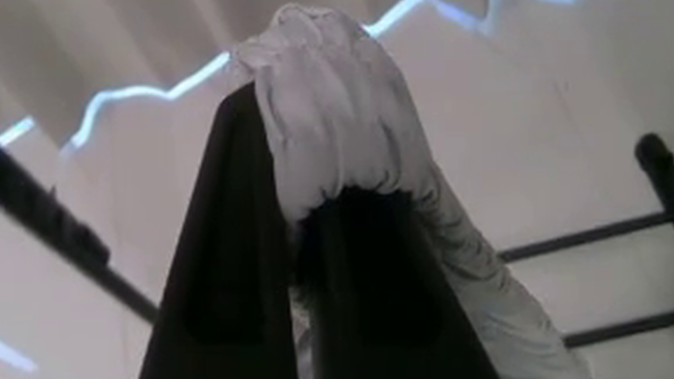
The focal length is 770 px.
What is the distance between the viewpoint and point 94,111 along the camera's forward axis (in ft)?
4.820

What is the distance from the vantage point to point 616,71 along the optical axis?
1.328m

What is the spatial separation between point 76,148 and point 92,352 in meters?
0.419

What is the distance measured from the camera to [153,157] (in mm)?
1412

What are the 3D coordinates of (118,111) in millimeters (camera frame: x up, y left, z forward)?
(154, 438, 1469)

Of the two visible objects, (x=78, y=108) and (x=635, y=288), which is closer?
(x=635, y=288)

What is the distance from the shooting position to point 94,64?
1376 mm

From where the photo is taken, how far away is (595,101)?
4.302 ft

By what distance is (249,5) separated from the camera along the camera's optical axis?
4.277 feet

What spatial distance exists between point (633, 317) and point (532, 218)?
0.194 meters

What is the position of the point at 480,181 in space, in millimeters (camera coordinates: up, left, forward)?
(14, -227, 1281)

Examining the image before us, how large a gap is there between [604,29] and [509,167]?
1.023ft

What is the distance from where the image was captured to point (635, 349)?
1132mm

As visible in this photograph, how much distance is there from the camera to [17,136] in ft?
4.858

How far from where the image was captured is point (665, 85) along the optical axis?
4.275 feet

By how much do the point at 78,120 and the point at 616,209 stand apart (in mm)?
965

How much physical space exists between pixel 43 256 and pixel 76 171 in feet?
0.583

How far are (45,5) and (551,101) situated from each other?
87.0 cm

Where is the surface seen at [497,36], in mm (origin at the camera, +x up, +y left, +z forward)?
(275, -281, 1397)
